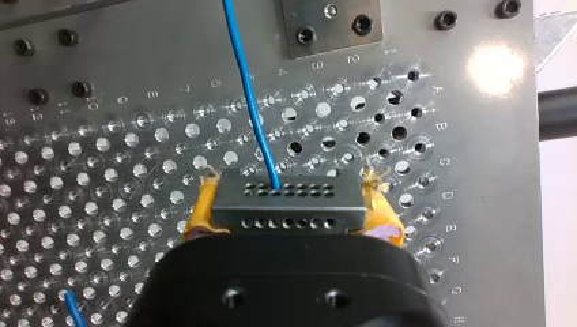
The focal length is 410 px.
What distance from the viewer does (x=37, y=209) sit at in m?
0.277

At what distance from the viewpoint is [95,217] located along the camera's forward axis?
27.2 centimetres

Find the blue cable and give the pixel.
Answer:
[248, 87]

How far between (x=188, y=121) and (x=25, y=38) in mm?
114

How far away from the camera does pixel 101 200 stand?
10.58 inches

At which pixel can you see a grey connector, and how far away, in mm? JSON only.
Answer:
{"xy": [286, 211], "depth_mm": 111}

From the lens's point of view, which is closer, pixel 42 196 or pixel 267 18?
pixel 267 18

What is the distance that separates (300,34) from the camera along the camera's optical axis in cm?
22.3

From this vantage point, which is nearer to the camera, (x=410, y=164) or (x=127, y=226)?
(x=410, y=164)

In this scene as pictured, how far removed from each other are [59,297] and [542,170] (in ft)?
1.121

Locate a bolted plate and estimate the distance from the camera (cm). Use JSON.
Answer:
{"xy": [330, 23], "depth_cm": 22.1}

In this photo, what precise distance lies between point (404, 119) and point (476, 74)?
4.3 centimetres

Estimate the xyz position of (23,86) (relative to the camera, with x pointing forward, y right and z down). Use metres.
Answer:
(0.260, -0.168, -0.052)

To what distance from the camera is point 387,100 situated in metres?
0.230

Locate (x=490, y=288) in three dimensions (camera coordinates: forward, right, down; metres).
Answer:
(0.245, 0.122, 0.072)

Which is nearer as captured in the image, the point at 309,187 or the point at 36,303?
the point at 309,187

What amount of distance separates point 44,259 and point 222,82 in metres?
0.182

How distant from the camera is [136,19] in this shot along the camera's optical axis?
9.44 inches

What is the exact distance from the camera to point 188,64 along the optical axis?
0.241 m

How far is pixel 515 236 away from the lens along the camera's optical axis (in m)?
0.236
